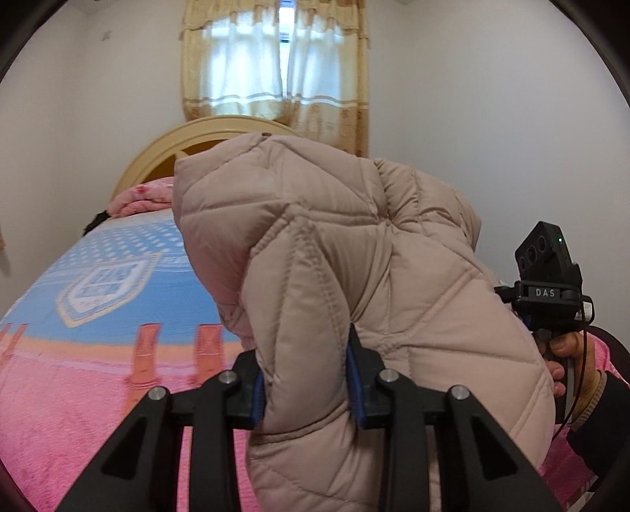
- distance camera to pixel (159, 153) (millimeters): 1376
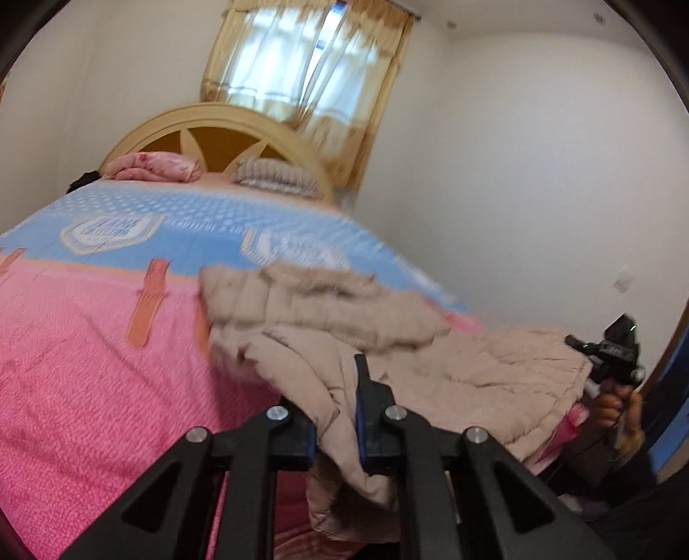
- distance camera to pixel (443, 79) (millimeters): 1695
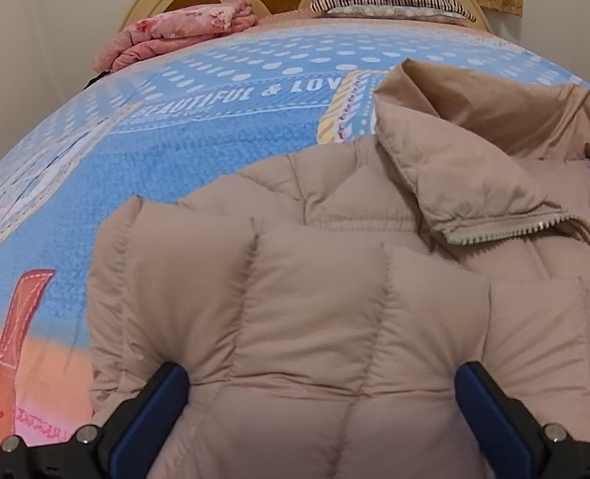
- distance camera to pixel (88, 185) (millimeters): 271
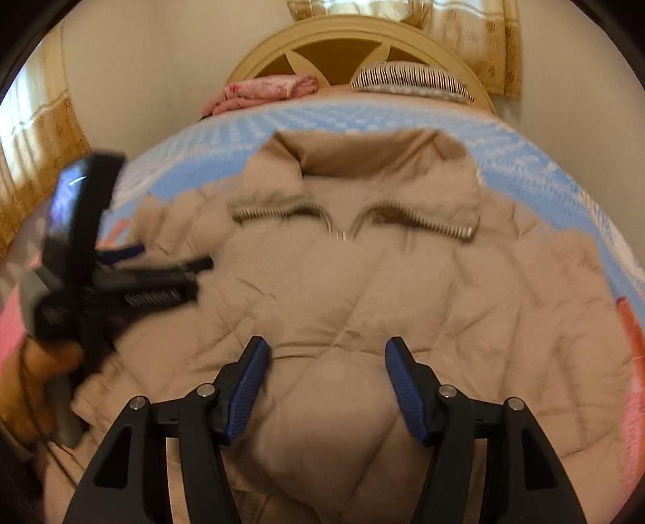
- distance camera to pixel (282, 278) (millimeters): 161
